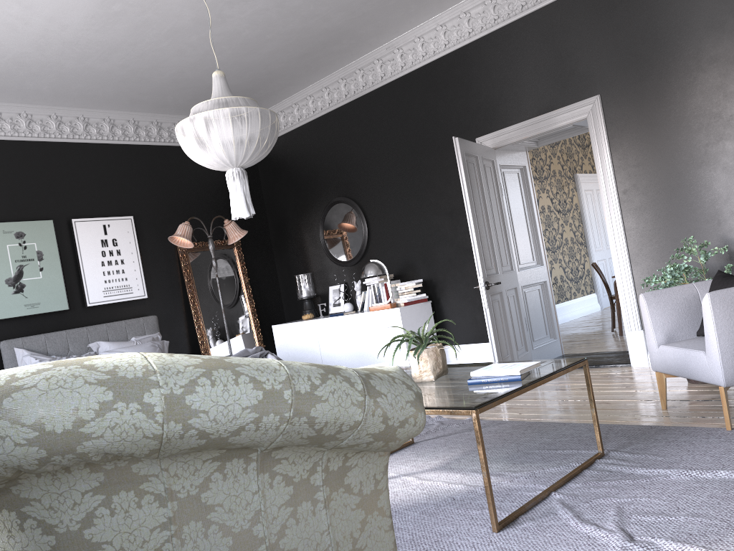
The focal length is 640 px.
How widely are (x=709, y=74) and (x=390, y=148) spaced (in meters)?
3.55

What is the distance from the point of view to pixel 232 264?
29.4 feet

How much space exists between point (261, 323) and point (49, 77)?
418 cm

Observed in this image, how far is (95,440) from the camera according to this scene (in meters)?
1.18

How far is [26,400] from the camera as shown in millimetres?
1146

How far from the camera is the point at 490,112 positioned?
6.66 metres

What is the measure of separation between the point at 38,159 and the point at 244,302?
3129 millimetres

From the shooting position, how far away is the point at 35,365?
126cm

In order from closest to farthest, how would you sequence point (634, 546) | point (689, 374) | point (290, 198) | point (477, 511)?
point (634, 546), point (477, 511), point (689, 374), point (290, 198)

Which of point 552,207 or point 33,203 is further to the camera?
point 552,207

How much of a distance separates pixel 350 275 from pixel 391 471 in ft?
15.4

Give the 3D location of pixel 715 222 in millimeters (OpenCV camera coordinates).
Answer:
(2905, -546, 5306)

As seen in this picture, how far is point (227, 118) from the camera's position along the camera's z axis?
4501mm

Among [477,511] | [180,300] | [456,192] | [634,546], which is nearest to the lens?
[634,546]

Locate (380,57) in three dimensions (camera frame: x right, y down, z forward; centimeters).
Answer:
(17, -273, 753)

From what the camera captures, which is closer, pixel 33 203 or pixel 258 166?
pixel 33 203

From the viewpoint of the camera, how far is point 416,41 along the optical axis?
7.13 metres

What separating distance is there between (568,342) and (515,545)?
5.98 meters

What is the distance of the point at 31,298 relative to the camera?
7096 mm

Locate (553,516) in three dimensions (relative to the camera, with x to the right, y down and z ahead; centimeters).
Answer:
(84, 103, 286)

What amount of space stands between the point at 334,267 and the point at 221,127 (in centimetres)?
428

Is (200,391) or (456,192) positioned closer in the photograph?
(200,391)

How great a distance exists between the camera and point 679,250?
5.00 metres
